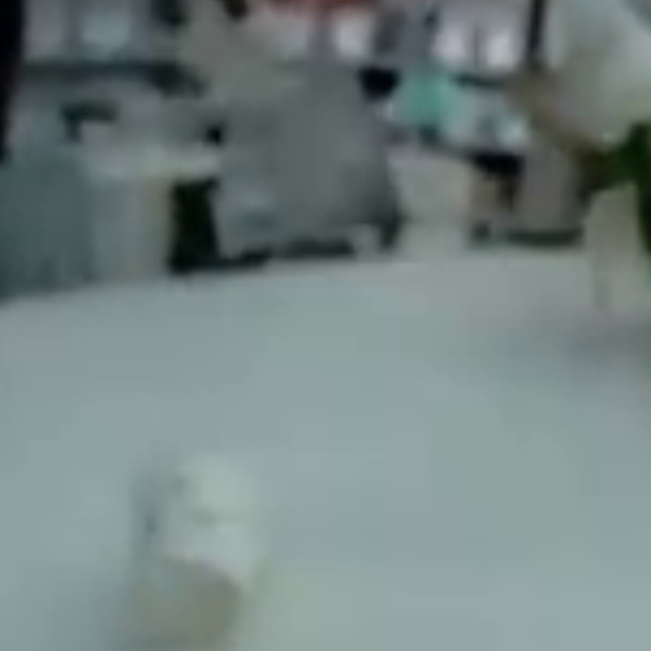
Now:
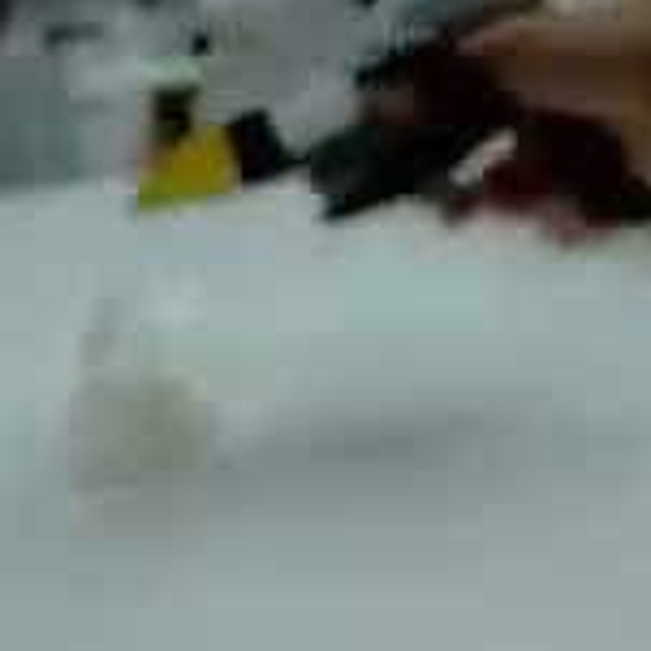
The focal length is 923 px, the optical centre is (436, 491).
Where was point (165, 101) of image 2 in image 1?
[183, 197]
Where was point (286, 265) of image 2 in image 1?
[315, 399]
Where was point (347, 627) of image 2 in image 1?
out of view
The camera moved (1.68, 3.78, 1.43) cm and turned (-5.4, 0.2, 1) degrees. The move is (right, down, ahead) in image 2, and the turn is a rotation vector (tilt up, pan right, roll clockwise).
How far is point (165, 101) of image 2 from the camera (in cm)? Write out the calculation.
Same point in image 1: (183, 197)
Lens distortion: too large to triangulate
Depth by eye ~ 267.1 cm
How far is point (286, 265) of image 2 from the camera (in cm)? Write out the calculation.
Same point in image 1: (315, 399)
Lens distortion: too large to triangulate
Depth by eye ~ 70.6 cm
